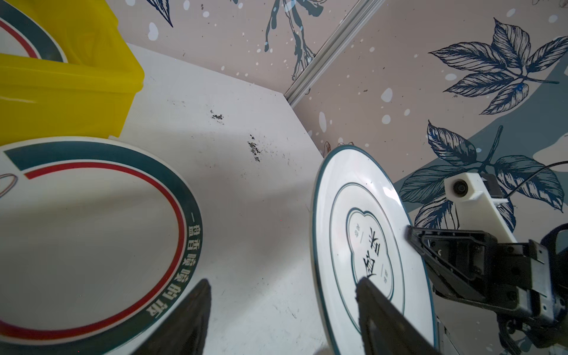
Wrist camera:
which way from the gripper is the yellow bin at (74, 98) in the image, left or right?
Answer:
Left.
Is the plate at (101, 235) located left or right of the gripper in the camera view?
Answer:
Left.
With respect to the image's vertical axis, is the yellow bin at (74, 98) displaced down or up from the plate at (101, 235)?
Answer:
Up.
